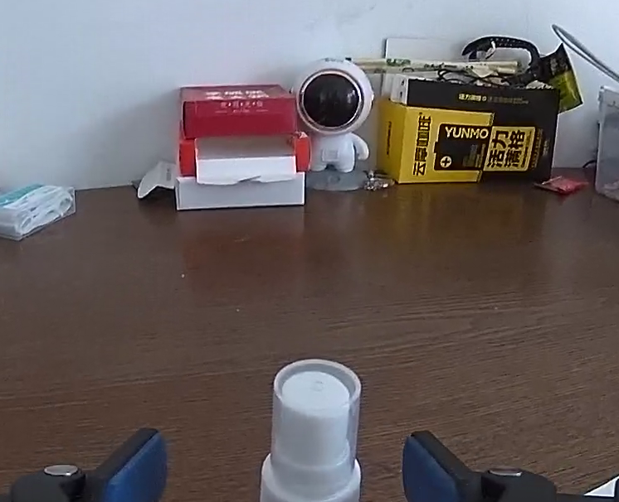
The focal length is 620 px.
* **spatial distance the brown desk at 436,309 to pixel 550,30 (mm):** 466
